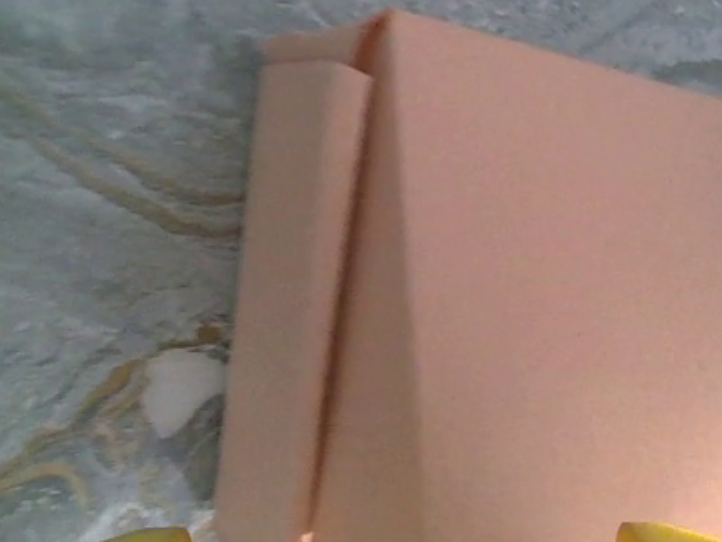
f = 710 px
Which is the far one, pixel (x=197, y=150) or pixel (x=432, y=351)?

Pixel (x=197, y=150)

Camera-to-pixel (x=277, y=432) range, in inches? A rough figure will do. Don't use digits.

Five inches

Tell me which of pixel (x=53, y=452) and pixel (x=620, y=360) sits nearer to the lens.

Pixel (x=620, y=360)

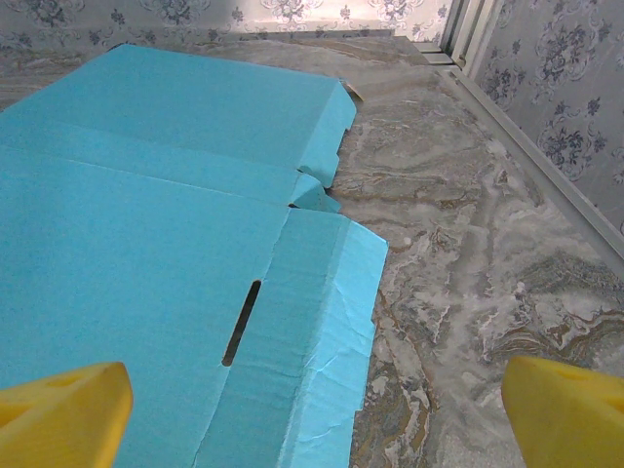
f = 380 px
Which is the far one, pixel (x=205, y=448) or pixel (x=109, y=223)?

Pixel (x=109, y=223)

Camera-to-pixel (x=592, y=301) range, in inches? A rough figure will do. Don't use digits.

Eight inches

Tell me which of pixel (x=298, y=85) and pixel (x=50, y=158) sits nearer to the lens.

Pixel (x=50, y=158)

